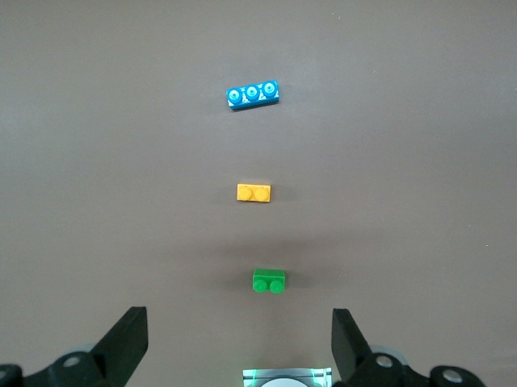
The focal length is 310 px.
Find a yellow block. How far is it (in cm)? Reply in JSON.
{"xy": [254, 193], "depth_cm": 59.5}
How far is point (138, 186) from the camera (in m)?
0.638
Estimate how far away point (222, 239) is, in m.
0.648
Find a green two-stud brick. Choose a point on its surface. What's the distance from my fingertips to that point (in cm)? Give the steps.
Where the fingertips would meet: at (241, 315), depth ≈ 16.4 cm
Green two-stud brick: at (269, 280), depth ≈ 61.8 cm
Ahead = object depth - fingertip depth = 61.8 - 16.4 = 45.4 cm
Right of the fingertips ≈ 2.7 cm
Down from the fingertips ≈ 10.4 cm
Straight-line distance = sqrt(ahead^2 + right^2 + down^2) = sqrt(45.4^2 + 2.7^2 + 10.4^2) = 46.7 cm
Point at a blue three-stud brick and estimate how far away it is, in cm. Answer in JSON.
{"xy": [252, 94], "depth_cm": 56.6}
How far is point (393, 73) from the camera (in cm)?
58.8
